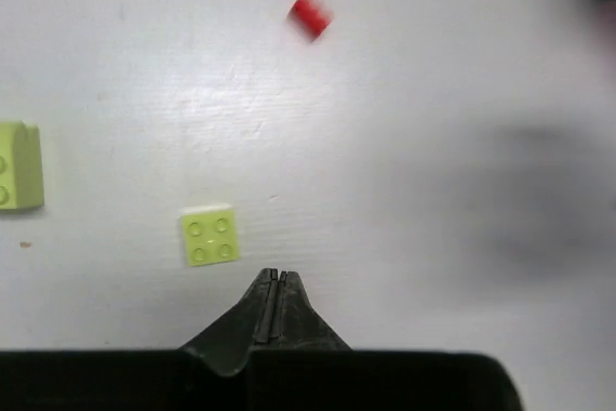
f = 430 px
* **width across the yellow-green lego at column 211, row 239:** 31 mm
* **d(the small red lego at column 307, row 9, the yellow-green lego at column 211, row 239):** 154 mm
